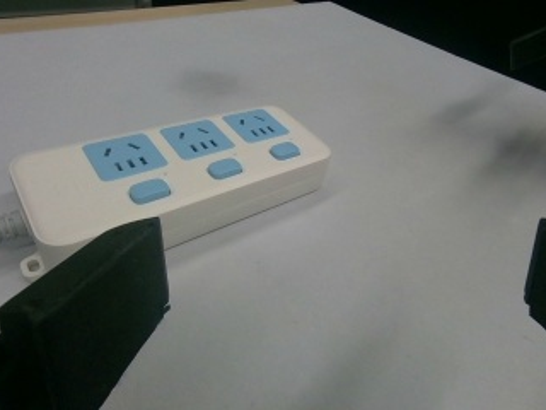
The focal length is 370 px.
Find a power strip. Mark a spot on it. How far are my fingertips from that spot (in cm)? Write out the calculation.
Where the fingertips would meet: pixel (343, 229), depth ≈ 11.4 cm
Power strip: pixel (198, 173), depth ≈ 20.2 cm
Forward = object depth − fingertip depth = 20.2 − 11.4 = 8.8 cm
Right of the fingertips ≈ -7.2 cm
Down from the fingertips ≈ -2.5 cm
Straight-line distance = √(forward² + right² + down²) = √(8.8² + (-7.2)² + (-2.5)²) = 11.6 cm
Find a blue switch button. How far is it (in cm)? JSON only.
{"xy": [285, 149], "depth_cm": 23.1}
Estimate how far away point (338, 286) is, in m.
0.201
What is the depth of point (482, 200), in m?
0.288
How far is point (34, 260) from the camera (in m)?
0.172
